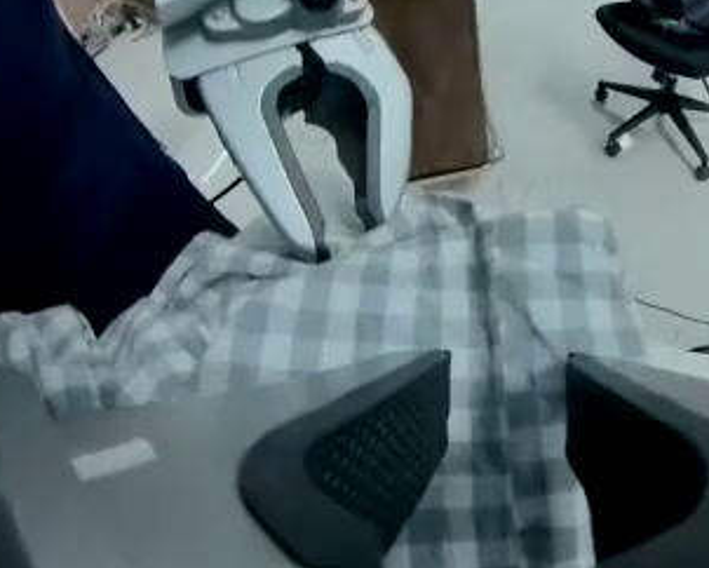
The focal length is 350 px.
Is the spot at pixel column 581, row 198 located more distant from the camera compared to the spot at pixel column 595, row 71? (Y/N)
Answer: N
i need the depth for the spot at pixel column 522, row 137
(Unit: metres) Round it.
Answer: about 1.3 m
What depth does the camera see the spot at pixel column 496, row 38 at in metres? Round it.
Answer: about 1.7 m
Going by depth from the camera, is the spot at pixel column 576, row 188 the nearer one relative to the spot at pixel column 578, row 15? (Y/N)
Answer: Y
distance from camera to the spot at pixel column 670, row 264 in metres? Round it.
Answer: about 0.8 m
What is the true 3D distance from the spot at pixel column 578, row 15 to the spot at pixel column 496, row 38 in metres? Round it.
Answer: about 0.7 m
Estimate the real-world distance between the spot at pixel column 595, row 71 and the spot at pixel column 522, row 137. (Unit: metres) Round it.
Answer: about 0.7 m
